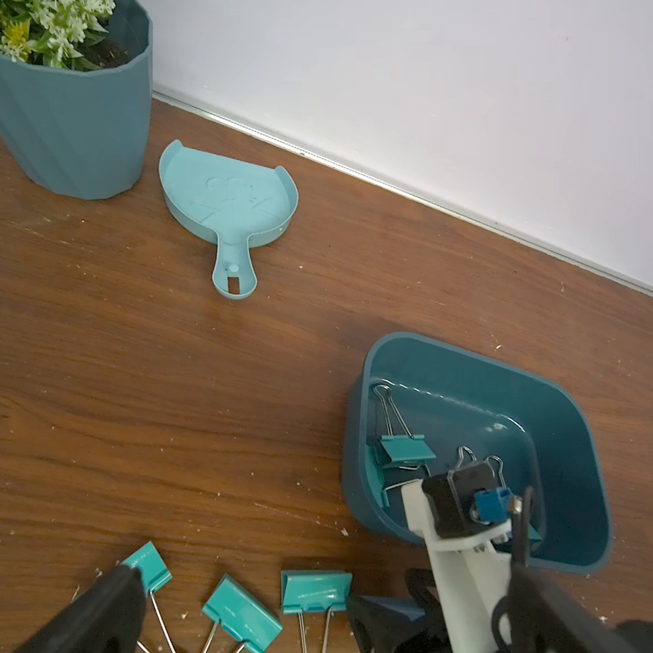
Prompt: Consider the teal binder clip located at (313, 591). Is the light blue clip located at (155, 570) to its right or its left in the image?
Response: Left

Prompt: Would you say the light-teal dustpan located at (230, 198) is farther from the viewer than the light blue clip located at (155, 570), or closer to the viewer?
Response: Farther

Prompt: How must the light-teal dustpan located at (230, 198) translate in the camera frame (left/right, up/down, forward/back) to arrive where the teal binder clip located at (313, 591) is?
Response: 92 mm right, 320 mm down and 129 mm back

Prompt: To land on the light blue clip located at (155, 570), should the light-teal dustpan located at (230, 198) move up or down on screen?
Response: Down

